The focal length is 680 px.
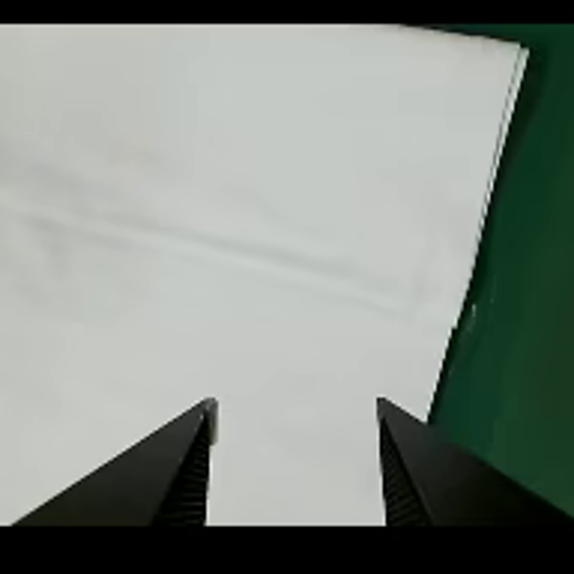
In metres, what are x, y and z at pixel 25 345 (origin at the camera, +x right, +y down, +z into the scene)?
(-0.142, 0.032, 0.366)

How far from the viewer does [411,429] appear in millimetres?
144

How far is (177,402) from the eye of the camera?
0.358m

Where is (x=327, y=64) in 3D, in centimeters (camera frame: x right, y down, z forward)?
(1.9, -10.3, 32.3)

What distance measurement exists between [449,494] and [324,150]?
0.778ft

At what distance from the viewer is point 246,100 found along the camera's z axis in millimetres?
331

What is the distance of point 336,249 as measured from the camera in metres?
0.335

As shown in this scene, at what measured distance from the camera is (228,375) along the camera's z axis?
352 millimetres

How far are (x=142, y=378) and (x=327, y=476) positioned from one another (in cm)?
11.0

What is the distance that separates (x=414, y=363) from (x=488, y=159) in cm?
10.2

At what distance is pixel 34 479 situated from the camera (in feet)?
1.236

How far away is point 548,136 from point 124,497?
0.267 metres

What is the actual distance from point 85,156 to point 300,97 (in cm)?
11.2

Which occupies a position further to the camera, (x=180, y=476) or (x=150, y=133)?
(x=150, y=133)

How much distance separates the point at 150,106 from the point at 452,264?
0.165 metres

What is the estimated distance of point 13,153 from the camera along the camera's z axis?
35.1 cm

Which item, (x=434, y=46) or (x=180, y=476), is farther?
(x=434, y=46)

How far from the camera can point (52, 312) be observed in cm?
36.1

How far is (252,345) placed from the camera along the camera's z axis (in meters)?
0.348

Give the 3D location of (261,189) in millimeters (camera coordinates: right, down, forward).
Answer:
(-12, -47, 336)
